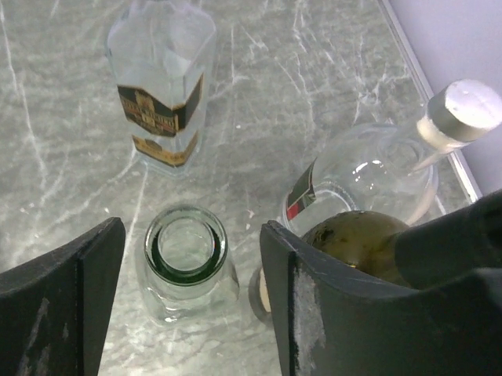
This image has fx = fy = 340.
**Which of the black-and-gold label seen at column 161, row 119 or the wine bottle seen at column 417, row 256 would a wiper moving upward from the image's bottom border reach sooner?**
the wine bottle

**If an object sitting exactly at the photo's centre swapped places with the black-and-gold label seen at column 161, row 119, which way would that object move, left or right?**
left

**Sliding the black-and-gold label seen at column 161, row 119 straight sideways in the image until it meets the wine bottle seen at column 417, row 256, which direction would it travel: right or left?**
right

**Is the claim 'the black-and-gold label seen at column 161, row 119 is nearer the camera than the wine bottle seen at column 417, row 256' true?**
no

